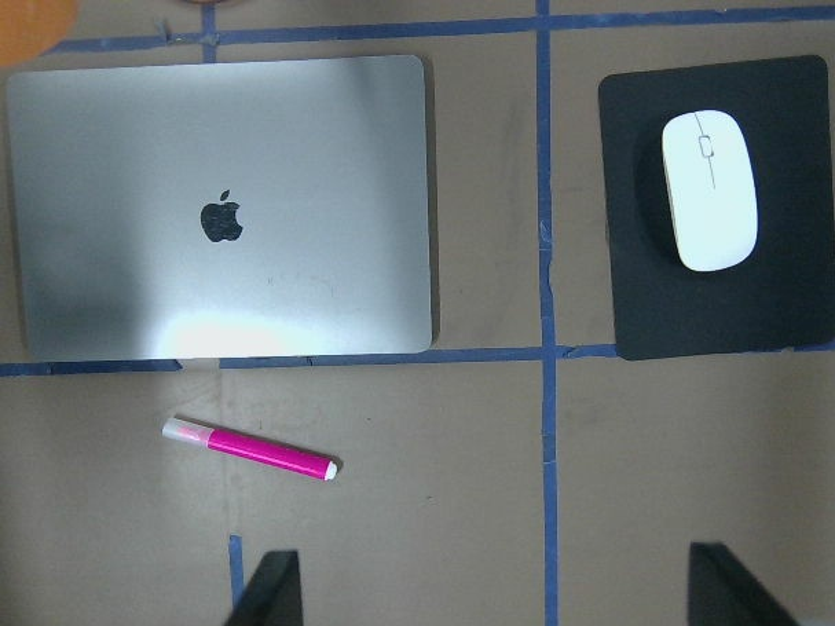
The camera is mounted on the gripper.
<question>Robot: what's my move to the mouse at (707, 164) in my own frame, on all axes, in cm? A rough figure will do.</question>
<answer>Right 17 cm, up 14 cm, forward 30 cm</answer>
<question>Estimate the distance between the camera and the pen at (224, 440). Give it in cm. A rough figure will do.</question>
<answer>49 cm</answer>
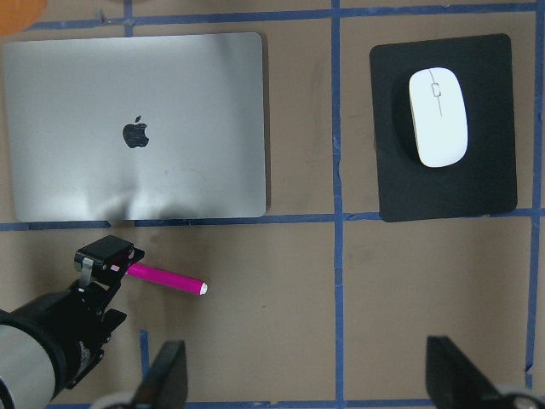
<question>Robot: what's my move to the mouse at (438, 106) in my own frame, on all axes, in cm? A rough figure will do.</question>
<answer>Right 17 cm, up 13 cm, forward 30 cm</answer>
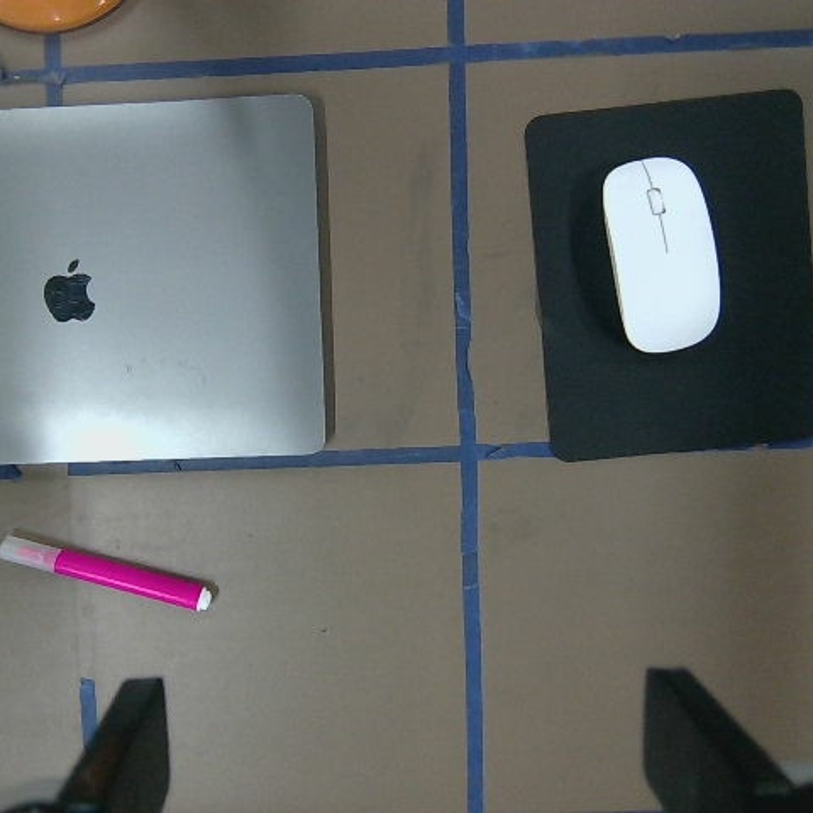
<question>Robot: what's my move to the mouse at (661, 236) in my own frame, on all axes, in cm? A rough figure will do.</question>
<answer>Right 17 cm, up 12 cm, forward 30 cm</answer>
